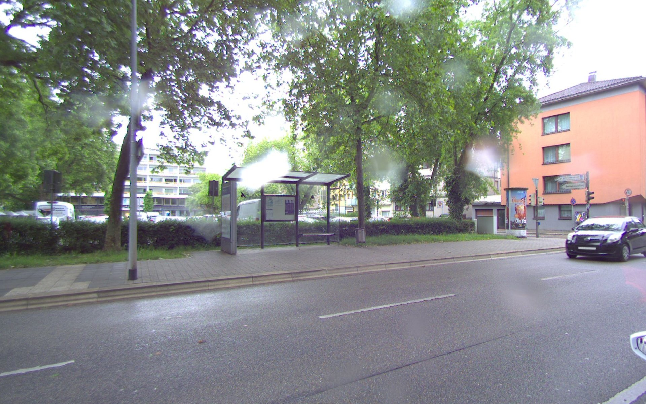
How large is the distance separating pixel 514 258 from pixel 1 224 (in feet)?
54.6

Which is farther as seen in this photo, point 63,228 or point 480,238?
point 480,238

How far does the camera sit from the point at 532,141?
33260 millimetres

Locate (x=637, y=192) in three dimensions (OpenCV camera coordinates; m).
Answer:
(25.39, -0.91, 26.93)

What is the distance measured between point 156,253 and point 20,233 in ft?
15.7

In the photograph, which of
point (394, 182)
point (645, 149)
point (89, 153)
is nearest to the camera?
point (394, 182)

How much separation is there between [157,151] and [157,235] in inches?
181

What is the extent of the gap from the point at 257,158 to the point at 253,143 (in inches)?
232

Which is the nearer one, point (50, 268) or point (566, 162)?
point (50, 268)

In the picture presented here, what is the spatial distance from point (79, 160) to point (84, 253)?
51.4 metres

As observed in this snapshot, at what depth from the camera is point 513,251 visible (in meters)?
13.0

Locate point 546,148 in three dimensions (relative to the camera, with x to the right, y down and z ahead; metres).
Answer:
(21.83, -5.29, 32.71)

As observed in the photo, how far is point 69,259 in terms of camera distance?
898 cm

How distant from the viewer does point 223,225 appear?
545 inches

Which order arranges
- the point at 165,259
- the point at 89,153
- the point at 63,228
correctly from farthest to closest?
the point at 89,153
the point at 63,228
the point at 165,259

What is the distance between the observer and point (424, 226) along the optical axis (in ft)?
65.0

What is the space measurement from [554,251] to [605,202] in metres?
21.6

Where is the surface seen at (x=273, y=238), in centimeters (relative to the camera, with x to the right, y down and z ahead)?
(-243, 153, 1534)

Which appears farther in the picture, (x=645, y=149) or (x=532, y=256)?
(x=645, y=149)

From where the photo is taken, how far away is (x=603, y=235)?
37.4ft

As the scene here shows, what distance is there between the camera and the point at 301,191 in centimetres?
4758

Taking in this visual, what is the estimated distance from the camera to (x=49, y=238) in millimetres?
11237

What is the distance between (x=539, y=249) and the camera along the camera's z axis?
46.0 ft
